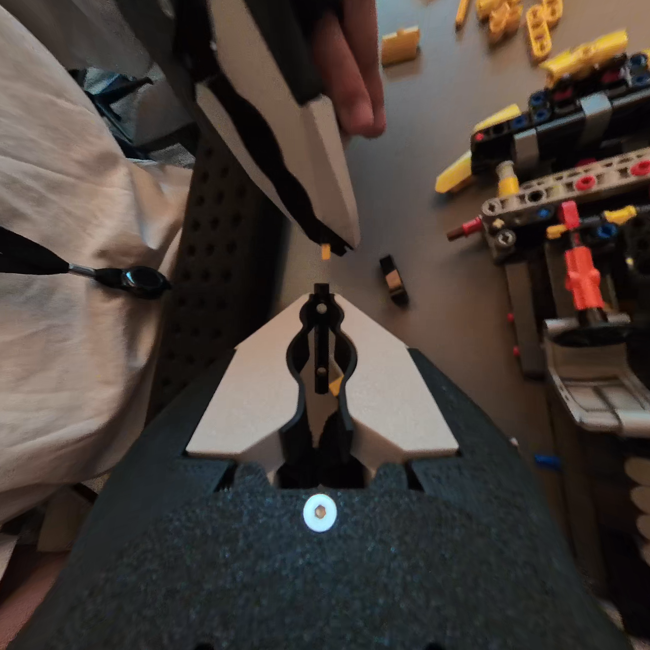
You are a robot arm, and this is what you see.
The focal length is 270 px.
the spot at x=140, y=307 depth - 23 centimeters.
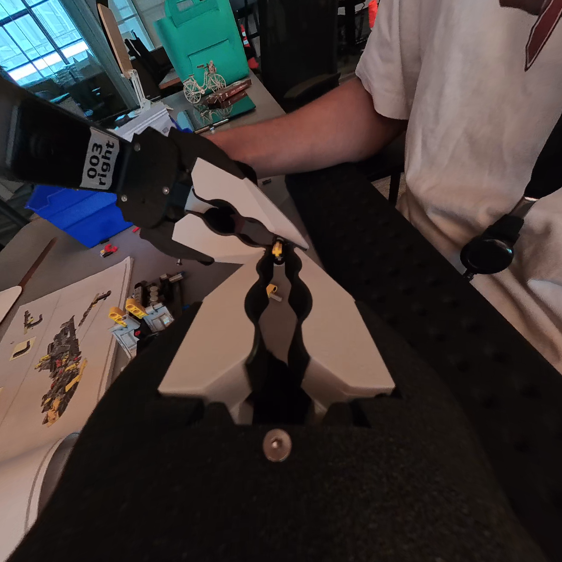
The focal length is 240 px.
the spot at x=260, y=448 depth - 5 centimeters.
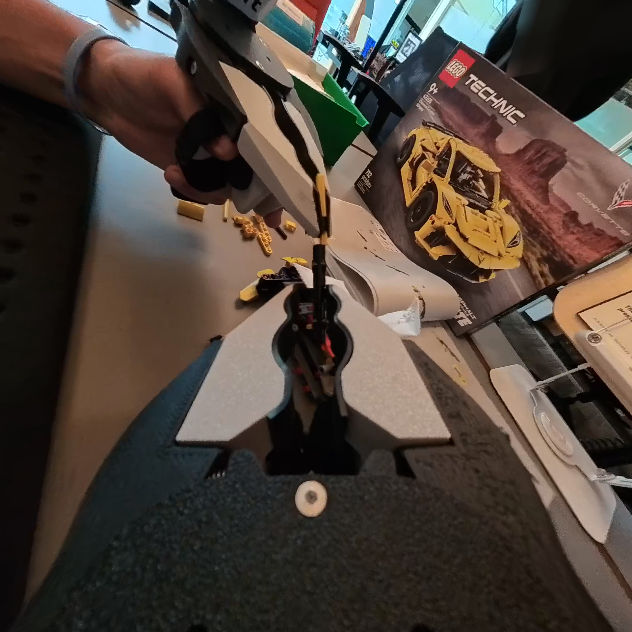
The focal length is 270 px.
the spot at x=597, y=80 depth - 76 centimeters.
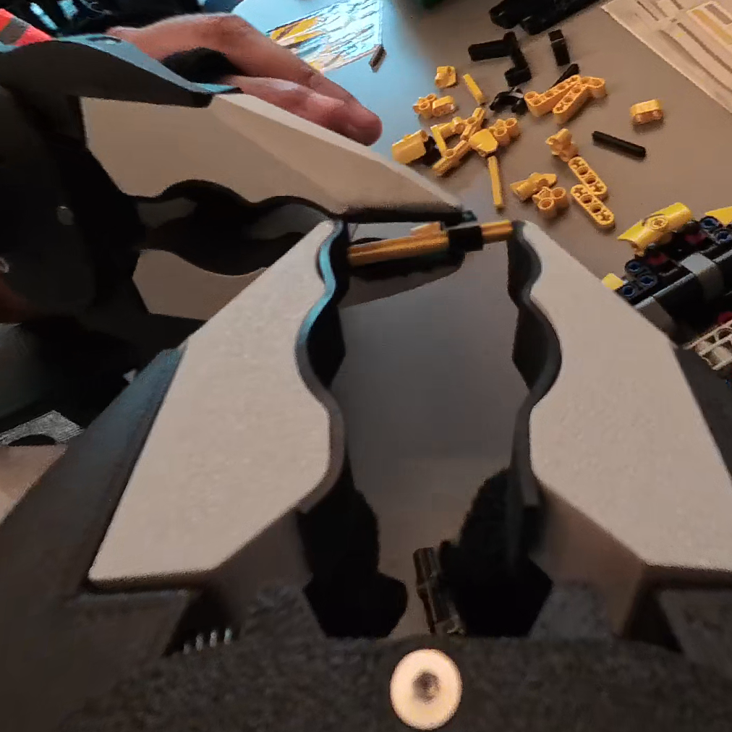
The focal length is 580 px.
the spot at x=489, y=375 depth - 24 centimeters.
